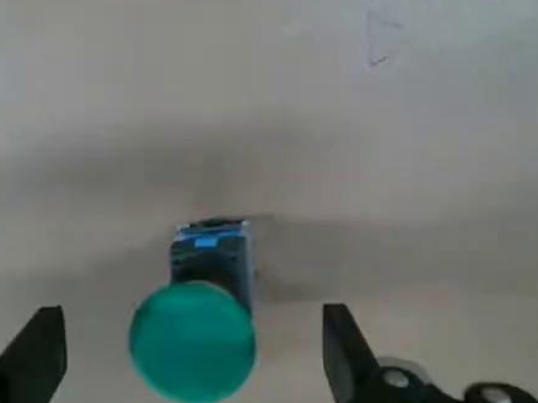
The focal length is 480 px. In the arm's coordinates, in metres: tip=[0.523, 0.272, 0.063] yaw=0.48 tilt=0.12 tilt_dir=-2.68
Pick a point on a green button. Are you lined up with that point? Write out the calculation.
Green button: pixel (192, 338)
Where the gripper would land: (197, 311)
Gap right in the picture ≈ 0.001 m
Gap up in the picture ≈ 0.000 m
Picture right, in the arm's axes = (cos(yaw), sin(yaw)) = (cos(0.48), sin(0.48)) = (0.887, 0.462)
Picture up, in the arm's axes = (-sin(yaw), cos(yaw)) = (-0.462, 0.887)
Move = gap right × picture right + gap up × picture up = 0.001 × (0.887, 0.462) + 0.000 × (-0.462, 0.887) = (0.001, 0.000) m
Goal = tip + move = (0.523, 0.272) + (0.001, 0.000) = (0.524, 0.272) m
Distance to move = √(0.001² + 0.000²) = 0.001 m
Lined up (within 0.02 m)? 0.001 < 0.02, so yes
